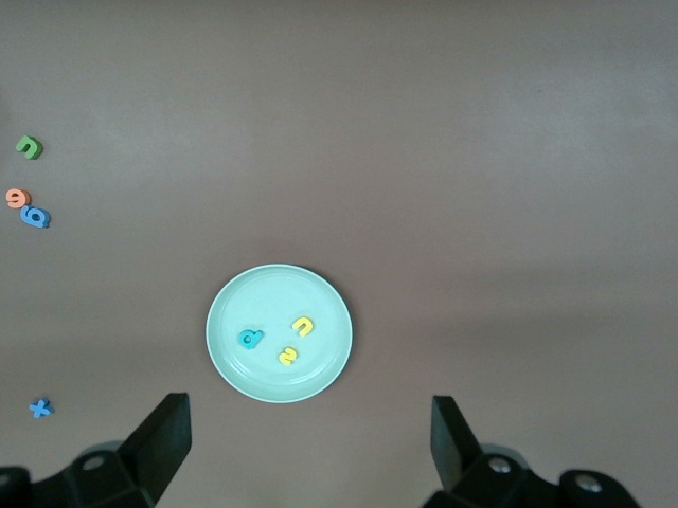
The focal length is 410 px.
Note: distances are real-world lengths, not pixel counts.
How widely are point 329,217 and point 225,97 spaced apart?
20.8 cm

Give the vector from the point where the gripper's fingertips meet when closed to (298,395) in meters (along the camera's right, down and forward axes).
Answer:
(-0.050, 0.137, 0.412)

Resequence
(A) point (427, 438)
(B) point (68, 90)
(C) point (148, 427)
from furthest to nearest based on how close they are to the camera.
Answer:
(A) point (427, 438)
(B) point (68, 90)
(C) point (148, 427)

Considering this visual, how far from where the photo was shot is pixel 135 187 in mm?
552

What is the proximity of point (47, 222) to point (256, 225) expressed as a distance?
28.8 cm

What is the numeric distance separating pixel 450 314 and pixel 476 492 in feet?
1.643

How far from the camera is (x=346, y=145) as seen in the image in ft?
1.782

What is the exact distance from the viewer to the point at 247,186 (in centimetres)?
55.2

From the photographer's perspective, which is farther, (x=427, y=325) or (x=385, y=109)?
(x=427, y=325)

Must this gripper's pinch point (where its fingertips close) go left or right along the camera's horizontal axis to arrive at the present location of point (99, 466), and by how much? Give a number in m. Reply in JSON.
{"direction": "left", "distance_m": 0.051}

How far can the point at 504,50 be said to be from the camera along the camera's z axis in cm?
52.5

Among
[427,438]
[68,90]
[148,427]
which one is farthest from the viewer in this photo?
[427,438]

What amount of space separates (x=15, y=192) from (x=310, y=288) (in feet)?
1.365

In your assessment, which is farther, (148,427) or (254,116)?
(254,116)

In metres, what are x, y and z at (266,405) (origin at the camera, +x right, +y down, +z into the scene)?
(-0.111, 0.221, 0.601)

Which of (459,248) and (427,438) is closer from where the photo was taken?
(459,248)

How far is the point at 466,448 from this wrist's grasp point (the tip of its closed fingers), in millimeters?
68

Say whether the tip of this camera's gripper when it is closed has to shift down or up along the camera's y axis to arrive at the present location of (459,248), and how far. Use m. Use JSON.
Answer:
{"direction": "up", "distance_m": 0.070}

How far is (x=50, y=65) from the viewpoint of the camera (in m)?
0.527

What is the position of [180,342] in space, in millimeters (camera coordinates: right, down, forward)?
(-231, 125, 586)

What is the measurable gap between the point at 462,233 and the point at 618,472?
0.442 meters

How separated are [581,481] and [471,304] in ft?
1.629

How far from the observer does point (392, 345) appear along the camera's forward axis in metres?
0.586

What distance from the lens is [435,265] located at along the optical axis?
568 mm

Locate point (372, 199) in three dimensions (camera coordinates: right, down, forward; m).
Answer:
(0.041, -0.076, 0.554)

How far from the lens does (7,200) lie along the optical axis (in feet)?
1.789

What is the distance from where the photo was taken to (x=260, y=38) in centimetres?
52.2
